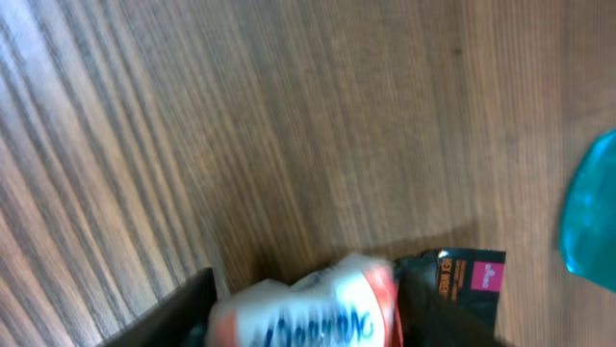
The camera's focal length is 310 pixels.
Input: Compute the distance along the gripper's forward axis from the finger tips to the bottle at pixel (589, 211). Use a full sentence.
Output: Projected onto the approach axis, the distance from the fingertips to the bottle at pixel (589, 211) comes to 57 millimetres.
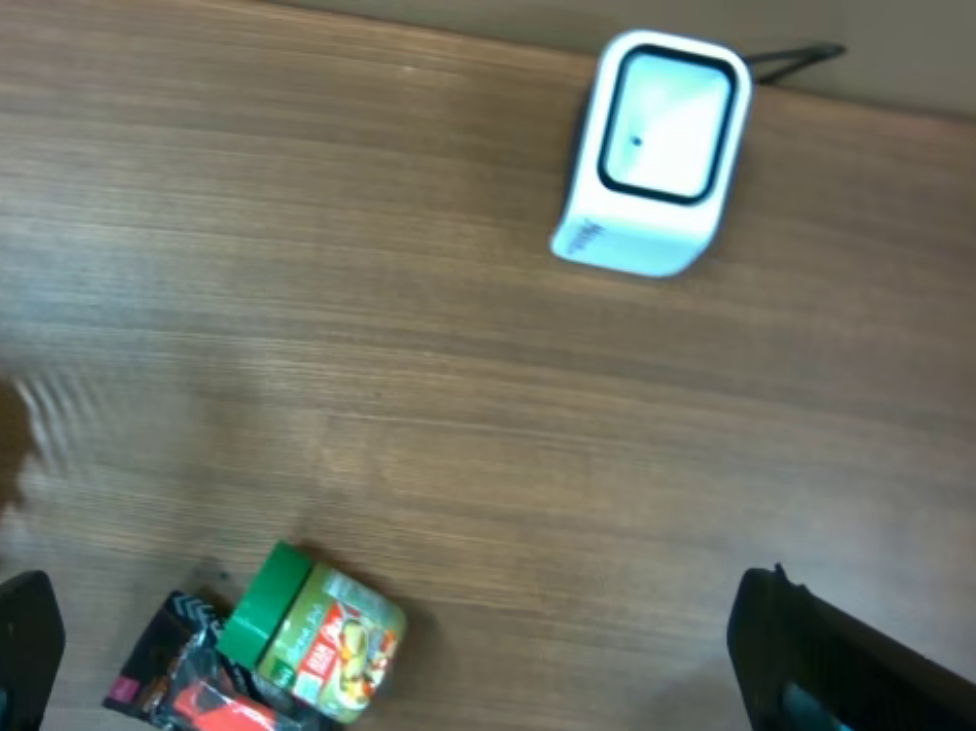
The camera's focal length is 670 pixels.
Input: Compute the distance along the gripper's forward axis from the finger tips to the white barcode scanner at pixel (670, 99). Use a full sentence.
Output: Projected onto the approach axis, the distance from the fingertips to the white barcode scanner at pixel (670, 99) comes to 345 millimetres.
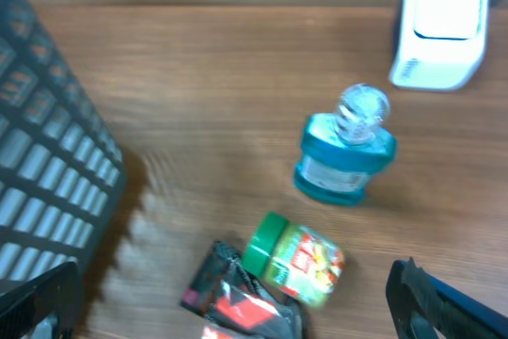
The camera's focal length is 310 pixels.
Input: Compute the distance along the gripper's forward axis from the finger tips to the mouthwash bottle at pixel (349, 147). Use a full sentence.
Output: Projected onto the approach axis, the distance from the fingertips to the mouthwash bottle at pixel (349, 147) comes to 153 millimetres.
